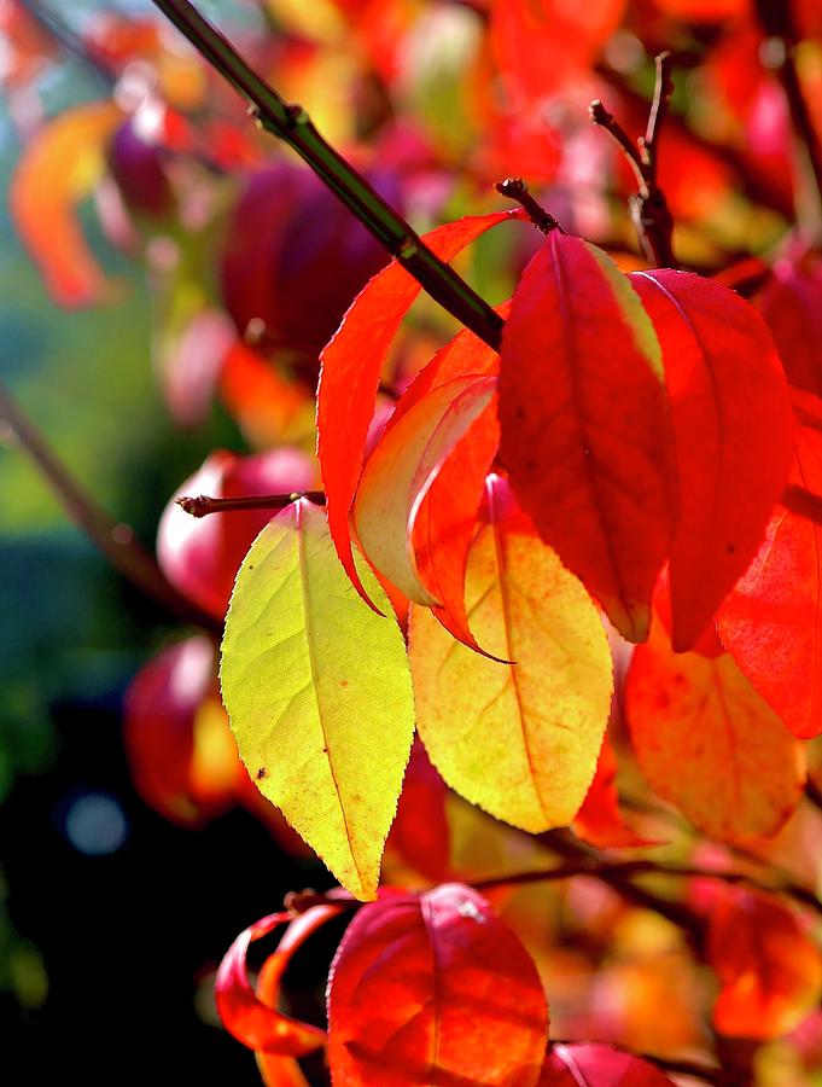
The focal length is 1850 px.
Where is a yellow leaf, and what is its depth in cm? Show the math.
Pixel: (318, 692)
Edges: (281, 515), (361, 895)
Size in the image = sqrt((361 - 281)**2 + (895 - 515)**2) = 388 px
True size ~ 4.4 cm
Depth = focal length * true size / size in the image = 1850 * 4.4 / 388 = 21.0 cm
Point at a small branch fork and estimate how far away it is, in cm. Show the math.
Pixel: (645, 169)
Edges: (657, 58), (657, 266)
Size in the image = 266 - 58 = 208 px
True size ~ 2.7 cm
Depth = focal length * true size / size in the image = 1850 * 2.7 / 208 = 24.0 cm
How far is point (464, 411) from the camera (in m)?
0.19
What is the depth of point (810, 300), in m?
0.26
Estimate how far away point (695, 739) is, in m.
0.25
